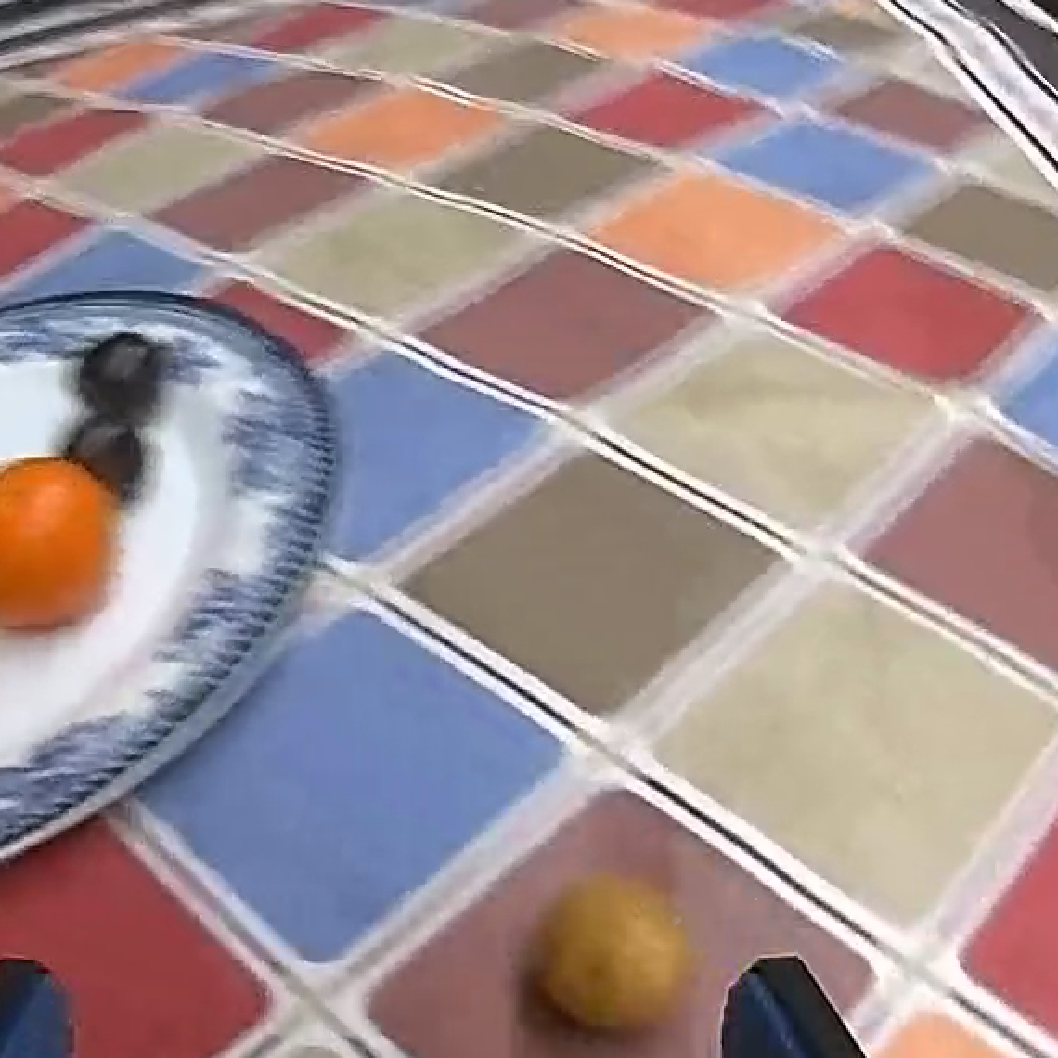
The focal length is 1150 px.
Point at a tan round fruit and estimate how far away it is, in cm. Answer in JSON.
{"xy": [613, 956], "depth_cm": 17.5}
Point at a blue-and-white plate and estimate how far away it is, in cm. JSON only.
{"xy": [86, 704], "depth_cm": 24.7}
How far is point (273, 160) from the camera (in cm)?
43.5
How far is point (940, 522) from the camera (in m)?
0.258
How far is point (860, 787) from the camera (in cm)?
21.5
